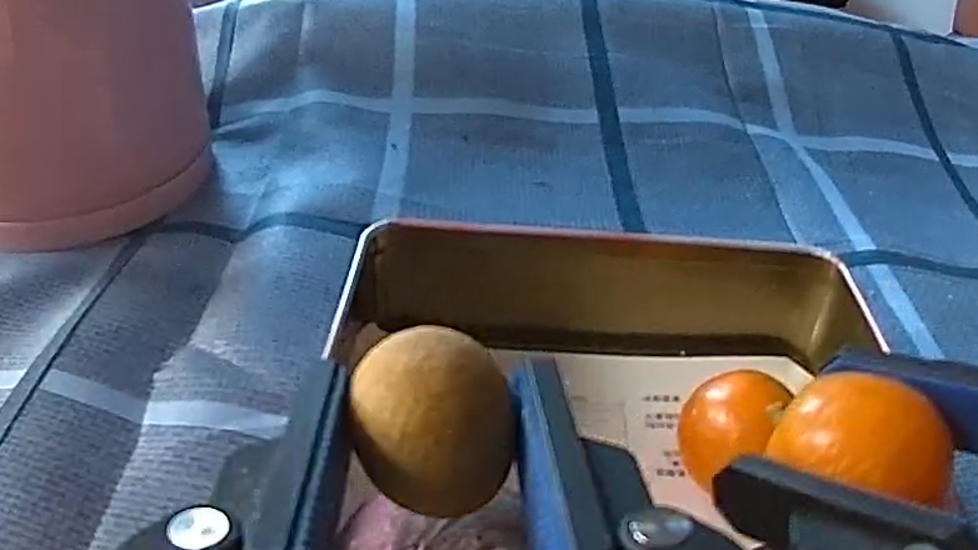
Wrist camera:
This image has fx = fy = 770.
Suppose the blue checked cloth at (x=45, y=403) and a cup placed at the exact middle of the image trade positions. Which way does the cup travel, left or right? left
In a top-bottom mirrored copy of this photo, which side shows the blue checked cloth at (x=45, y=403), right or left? left
